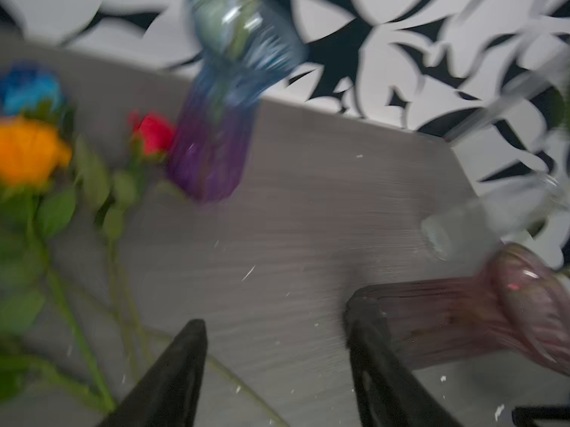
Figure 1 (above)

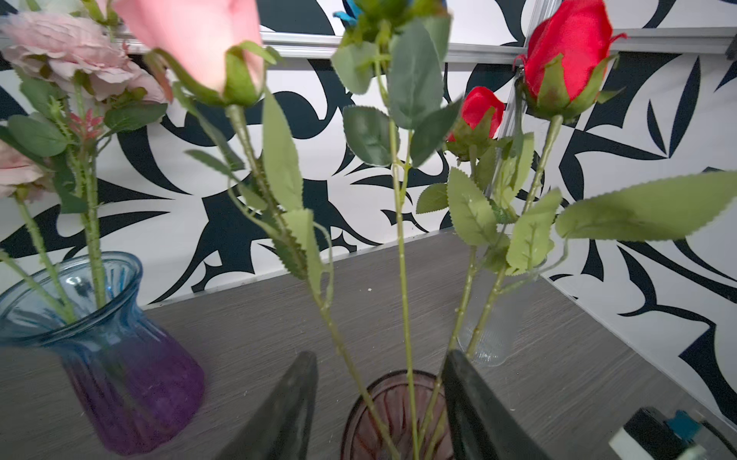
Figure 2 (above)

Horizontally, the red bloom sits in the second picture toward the right.
